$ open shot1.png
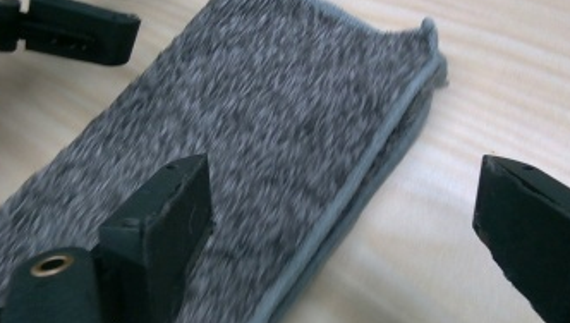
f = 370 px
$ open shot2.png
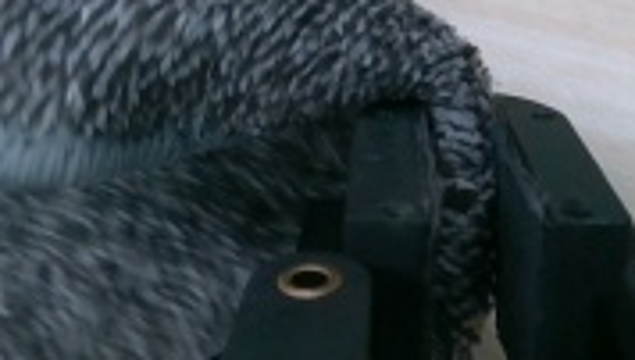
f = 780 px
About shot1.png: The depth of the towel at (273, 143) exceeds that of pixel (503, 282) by 3.4 cm.
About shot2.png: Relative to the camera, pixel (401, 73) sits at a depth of 9.7 cm.
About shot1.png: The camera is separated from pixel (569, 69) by 16.5 cm.
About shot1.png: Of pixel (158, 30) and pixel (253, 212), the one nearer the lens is pixel (253, 212).
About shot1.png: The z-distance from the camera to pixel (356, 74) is 16.8 cm.
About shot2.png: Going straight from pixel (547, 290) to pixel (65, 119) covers 5.8 cm.
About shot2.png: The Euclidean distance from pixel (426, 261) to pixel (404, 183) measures 0.9 cm.
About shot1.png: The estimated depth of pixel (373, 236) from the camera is 14.7 cm.
